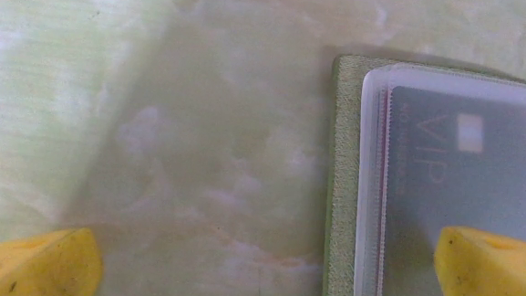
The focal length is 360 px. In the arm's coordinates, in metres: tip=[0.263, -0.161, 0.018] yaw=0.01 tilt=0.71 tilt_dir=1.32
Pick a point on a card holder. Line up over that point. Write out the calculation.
Card holder: at (339, 193)
Spot straight below the gripper: (257, 218)
Gap right in the picture ≈ 0.022 m
Gap up in the picture ≈ 0.008 m
Picture right, in the arm's axes = (cos(yaw), sin(yaw)) = (cos(0.01), sin(0.01)) = (1.000, 0.010)
Picture up, in the arm's axes = (-sin(yaw), cos(yaw)) = (-0.010, 1.000)
Move = gap right × picture right + gap up × picture up = 0.022 × (1.000, 0.010) + 0.008 × (-0.010, 1.000) = (0.022, 0.008) m
New position = tip + move = (0.263, -0.161) + (0.022, 0.008) = (0.285, -0.153) m
Distance to move = √(0.022² + 0.008²) = 0.023 m
Lined up before the move (within 0.02 m)? 0.023 ≥ 0.02, so no
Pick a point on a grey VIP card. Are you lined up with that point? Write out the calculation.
Grey VIP card: at (478, 165)
Spot straight below the gripper: (257, 218)
Gap right in the picture ≈ 0.062 m
Gap up in the picture ≈ 0.015 m
Picture right, in the arm's axes = (cos(yaw), sin(yaw)) = (cos(0.01), sin(0.01)) = (1.000, 0.010)
Picture up, in the arm's axes = (-sin(yaw), cos(yaw)) = (-0.010, 1.000)
Move = gap right × picture right + gap up × picture up = 0.062 × (1.000, 0.010) + 0.015 × (-0.010, 1.000) = (0.062, 0.016) m
New position = tip + move = (0.263, -0.161) + (0.062, 0.016) = (0.325, -0.145) m
Distance to move = √(0.062² + 0.016²) = 0.064 m
Lined up (within 0.02 m)? 0.064 ≥ 0.02, so no
